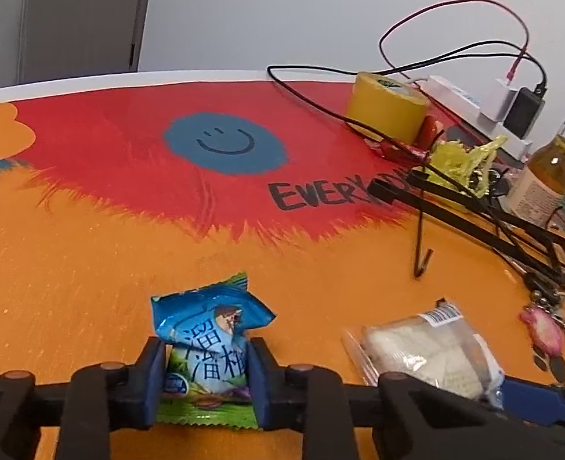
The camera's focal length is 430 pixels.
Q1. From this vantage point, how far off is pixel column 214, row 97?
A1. 392 mm.

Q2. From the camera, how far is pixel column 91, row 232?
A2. 216 mm.

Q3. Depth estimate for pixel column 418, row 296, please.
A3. 260 mm.

